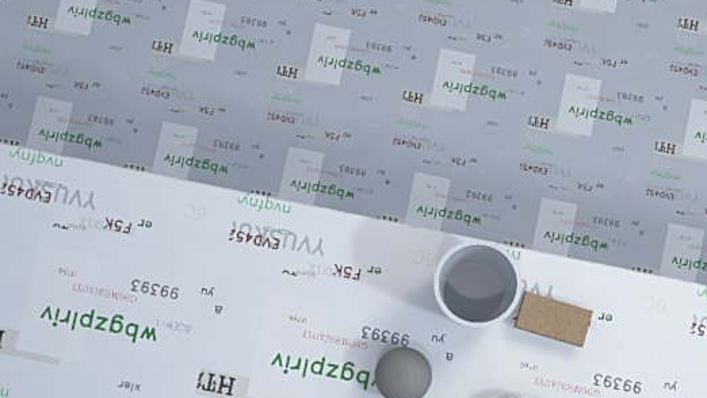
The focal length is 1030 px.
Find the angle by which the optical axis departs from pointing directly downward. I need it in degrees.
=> 10°
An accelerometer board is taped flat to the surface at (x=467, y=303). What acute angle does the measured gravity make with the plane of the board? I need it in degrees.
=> 90°
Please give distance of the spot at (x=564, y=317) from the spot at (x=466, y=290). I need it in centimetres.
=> 10.2 centimetres
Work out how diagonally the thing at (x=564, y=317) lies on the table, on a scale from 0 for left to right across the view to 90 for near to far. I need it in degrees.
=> 17°
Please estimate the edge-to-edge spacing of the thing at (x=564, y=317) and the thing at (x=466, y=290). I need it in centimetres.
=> 1.2 centimetres
